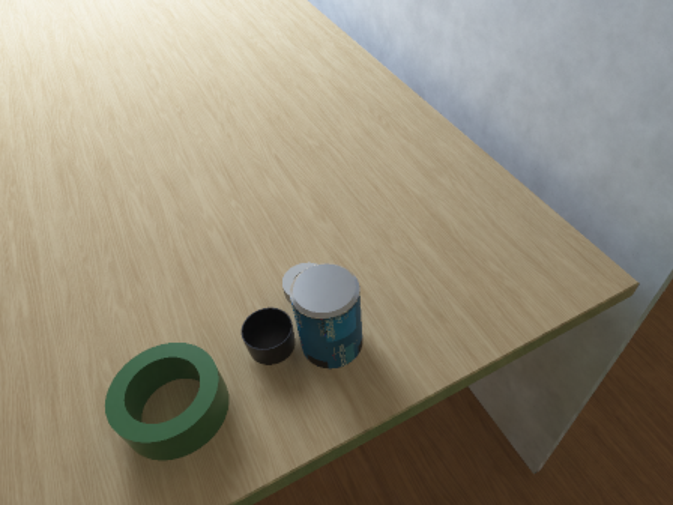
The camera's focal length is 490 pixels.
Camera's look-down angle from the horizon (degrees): 47
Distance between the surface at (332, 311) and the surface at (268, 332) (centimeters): 14
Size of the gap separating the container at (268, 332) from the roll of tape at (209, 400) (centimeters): 4
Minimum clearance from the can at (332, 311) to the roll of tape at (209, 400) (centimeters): 9
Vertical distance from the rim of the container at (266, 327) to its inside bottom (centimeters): 3
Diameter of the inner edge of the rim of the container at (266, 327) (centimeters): 6
